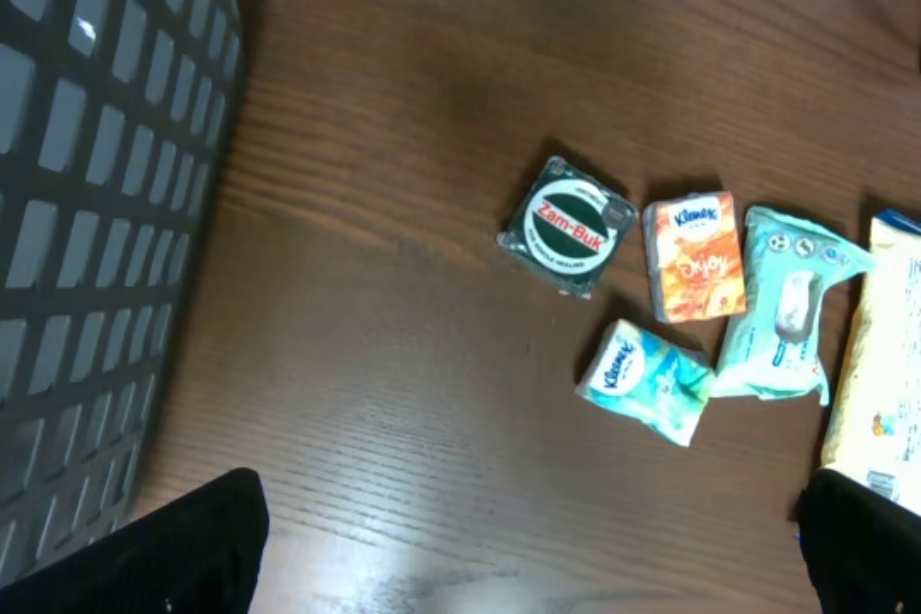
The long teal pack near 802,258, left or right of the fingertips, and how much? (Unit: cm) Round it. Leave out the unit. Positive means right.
17
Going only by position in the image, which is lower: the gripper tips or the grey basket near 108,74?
the gripper tips
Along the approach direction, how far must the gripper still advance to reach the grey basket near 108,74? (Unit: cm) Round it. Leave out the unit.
12
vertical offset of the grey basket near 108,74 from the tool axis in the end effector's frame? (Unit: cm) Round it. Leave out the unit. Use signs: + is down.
-6
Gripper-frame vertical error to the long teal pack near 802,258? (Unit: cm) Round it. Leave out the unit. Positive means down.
5
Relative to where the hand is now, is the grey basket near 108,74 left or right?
left
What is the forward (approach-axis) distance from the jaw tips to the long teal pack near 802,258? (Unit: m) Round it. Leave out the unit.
0.24
